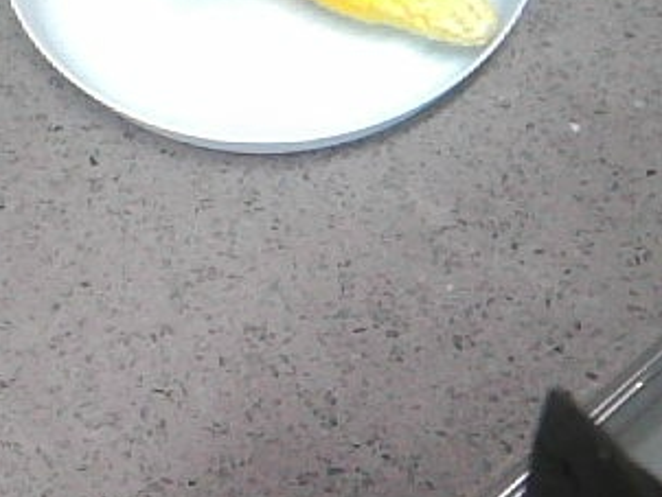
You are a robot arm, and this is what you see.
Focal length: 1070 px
Looking through the camera, the spot at (x=275, y=53) is about 359mm away.
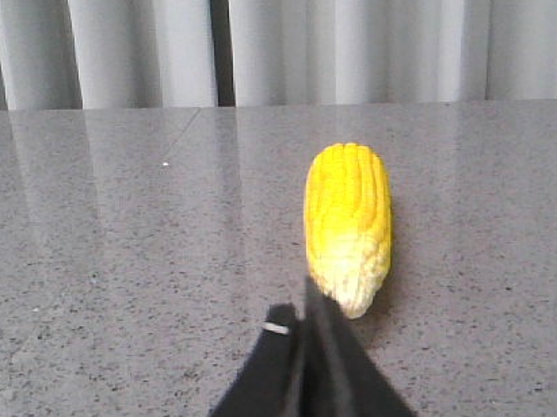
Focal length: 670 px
Looking through the camera, the corn @ (x=350, y=224) is about 329mm away.
